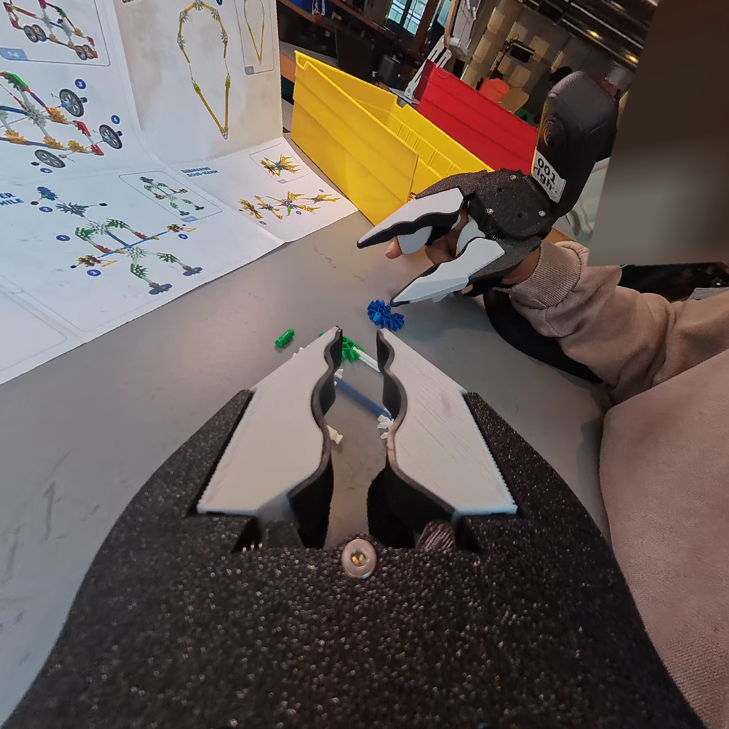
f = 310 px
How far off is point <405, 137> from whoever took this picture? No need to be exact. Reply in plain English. From the viewpoint of this photo, point <405, 137> is 22 inches away.
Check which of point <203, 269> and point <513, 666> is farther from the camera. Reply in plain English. Of point <203, 269> and point <513, 666>, the one sitting further away is point <203, 269>.
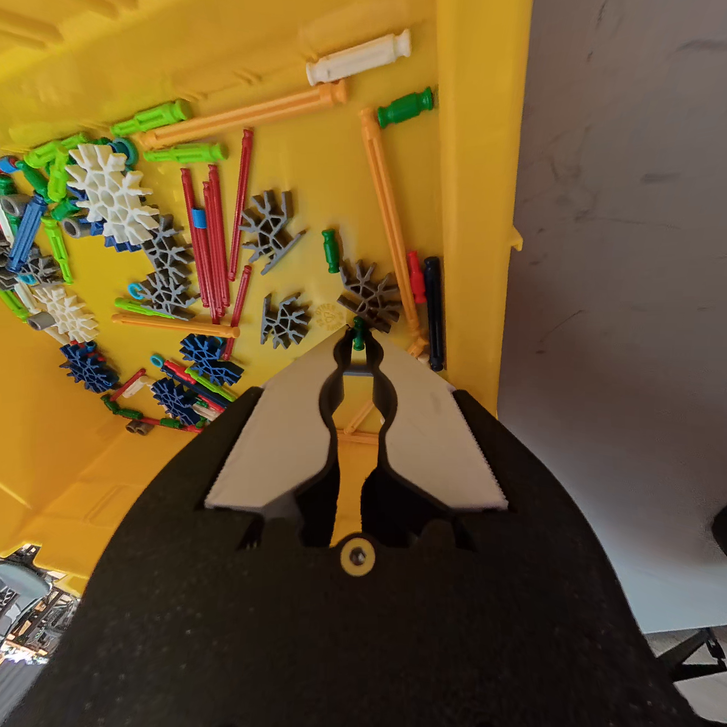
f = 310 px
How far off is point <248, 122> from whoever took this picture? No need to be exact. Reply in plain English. From the viewpoint of this photo, point <248, 122> is 4 inches away.
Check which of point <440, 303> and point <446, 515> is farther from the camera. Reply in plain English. Of point <440, 303> and point <446, 515>, the one sitting further away is point <440, 303>.
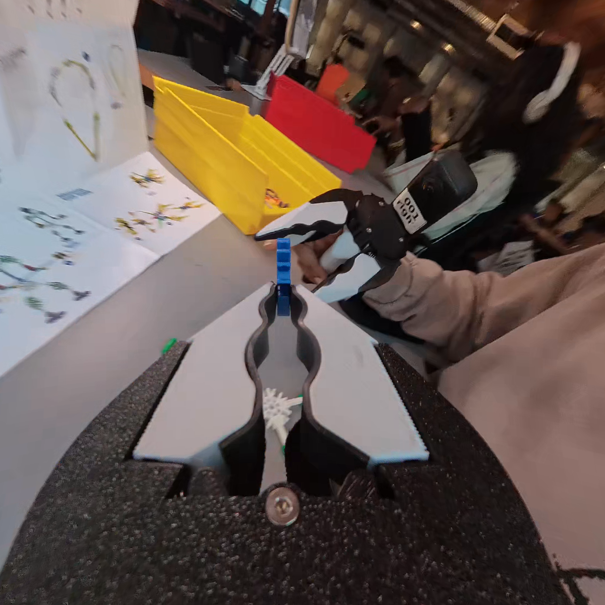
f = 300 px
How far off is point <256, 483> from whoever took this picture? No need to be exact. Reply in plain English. From the viewpoint of this photo, point <256, 483> is 9 inches away.
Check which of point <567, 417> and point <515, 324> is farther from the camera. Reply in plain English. Of point <567, 417> and point <515, 324>, the one sitting further away is point <515, 324>.
